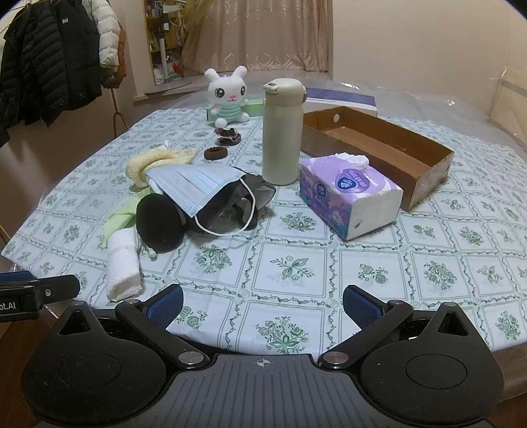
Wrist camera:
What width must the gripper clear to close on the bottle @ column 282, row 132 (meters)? Somewhere near 0.064 m.
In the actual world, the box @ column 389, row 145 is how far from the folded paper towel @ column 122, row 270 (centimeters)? ~61.1 cm
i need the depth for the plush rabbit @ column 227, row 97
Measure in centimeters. Close to 62.3 cm.
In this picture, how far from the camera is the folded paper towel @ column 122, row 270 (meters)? Somewhere near 0.260 m.
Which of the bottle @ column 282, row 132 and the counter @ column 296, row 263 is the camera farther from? The bottle, by depth.
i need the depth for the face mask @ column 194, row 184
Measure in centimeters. Roughly 32.2 cm from the viewpoint.
